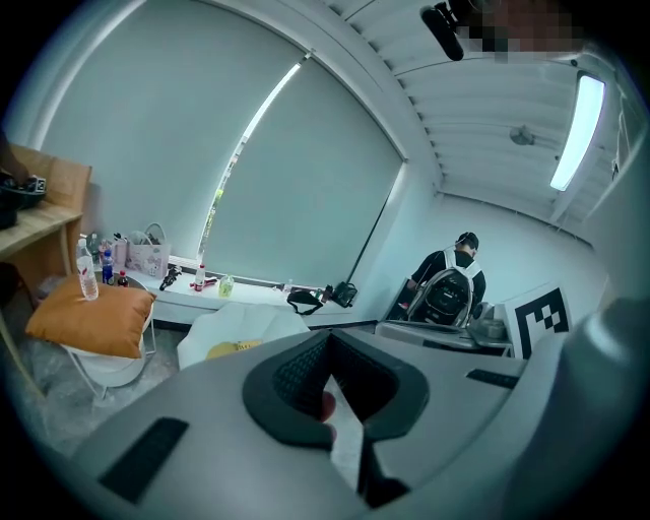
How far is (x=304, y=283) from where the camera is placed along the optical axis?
1.68 metres

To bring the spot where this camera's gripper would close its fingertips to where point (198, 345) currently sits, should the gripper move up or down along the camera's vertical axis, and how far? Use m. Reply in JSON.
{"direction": "down", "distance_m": 0.467}

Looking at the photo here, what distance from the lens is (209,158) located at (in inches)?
30.87

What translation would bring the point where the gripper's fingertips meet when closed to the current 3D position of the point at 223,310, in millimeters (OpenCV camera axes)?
(-742, 316, 830)

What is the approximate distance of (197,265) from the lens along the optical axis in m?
0.99

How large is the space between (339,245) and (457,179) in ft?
8.12

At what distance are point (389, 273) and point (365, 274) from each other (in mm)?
536

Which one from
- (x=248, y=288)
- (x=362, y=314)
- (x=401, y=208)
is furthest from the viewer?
(x=362, y=314)

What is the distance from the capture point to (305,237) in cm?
146.9

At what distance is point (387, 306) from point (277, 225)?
244.7cm

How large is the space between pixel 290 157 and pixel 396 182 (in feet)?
5.07

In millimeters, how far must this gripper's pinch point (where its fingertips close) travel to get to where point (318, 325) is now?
1841

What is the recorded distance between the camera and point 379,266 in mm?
2074

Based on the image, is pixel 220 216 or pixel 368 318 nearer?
pixel 220 216

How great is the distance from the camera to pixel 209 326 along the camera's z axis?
2.651 feet

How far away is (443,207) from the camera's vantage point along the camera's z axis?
2333 mm

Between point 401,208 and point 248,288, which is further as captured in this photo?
point 401,208

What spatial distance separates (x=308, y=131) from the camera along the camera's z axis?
108.2 cm

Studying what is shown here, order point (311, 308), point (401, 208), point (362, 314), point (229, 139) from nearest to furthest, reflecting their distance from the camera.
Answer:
point (229, 139) < point (311, 308) < point (401, 208) < point (362, 314)

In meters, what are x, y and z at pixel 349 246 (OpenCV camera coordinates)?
(0.281, -0.151, 1.893)

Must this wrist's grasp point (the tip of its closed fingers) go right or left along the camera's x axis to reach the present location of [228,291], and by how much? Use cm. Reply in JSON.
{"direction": "left", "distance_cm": 75.8}

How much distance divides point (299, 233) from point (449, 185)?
9.299ft

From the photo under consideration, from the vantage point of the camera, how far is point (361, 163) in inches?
59.44

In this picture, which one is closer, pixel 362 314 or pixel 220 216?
pixel 220 216

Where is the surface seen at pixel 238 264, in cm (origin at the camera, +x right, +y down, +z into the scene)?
(-74.6, 5.2, 117.7)

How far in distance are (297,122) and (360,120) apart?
751 millimetres

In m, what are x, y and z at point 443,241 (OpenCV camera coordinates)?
(1.998, -0.296, 2.273)
